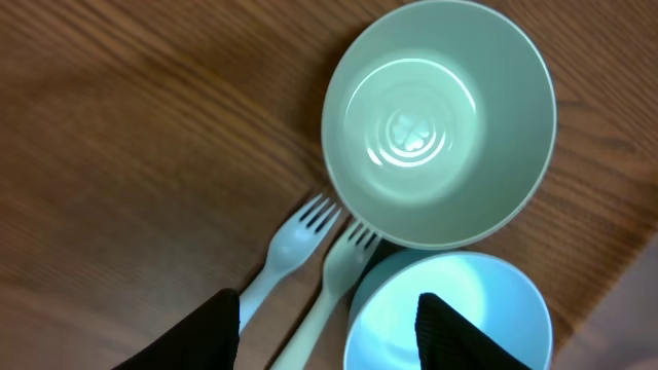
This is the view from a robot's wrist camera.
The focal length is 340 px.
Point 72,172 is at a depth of 18.9cm.
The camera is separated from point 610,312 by 24.4cm.
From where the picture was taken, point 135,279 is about 20.3cm away.
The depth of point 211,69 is 18.9cm.
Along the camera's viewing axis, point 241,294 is 21.2cm out.
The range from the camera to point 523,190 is 16.9cm.
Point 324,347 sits 22.4cm from the camera.
